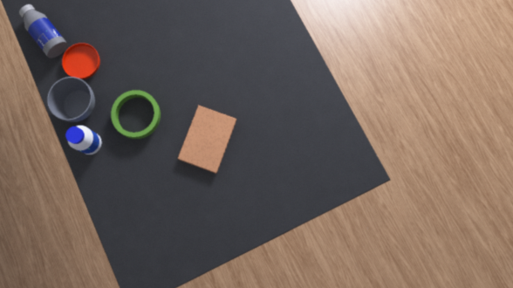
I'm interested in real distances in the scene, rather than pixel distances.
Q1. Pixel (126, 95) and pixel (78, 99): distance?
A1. About 0.101 m.

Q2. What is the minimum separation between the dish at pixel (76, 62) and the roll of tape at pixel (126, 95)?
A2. About 0.078 m.

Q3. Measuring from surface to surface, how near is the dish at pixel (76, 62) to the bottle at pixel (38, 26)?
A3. About 0.007 m.

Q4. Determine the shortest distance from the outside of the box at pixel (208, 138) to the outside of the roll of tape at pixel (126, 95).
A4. About 0.063 m.

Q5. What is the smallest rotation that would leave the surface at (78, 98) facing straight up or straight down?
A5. About 0°.

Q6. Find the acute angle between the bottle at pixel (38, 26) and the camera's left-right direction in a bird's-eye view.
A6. About 50°.

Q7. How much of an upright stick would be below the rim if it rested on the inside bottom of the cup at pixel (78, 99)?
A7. About 0.054 m.

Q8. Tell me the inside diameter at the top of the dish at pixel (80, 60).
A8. About 0.072 m.

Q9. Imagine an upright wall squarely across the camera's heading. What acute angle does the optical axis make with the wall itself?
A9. About 9°.

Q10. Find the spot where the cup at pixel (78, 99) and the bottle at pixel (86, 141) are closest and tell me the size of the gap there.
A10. About 0.017 m.

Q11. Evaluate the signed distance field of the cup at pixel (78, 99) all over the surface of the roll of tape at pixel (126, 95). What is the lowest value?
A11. About 0.034 m.

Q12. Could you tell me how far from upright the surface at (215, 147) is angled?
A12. About 90°.

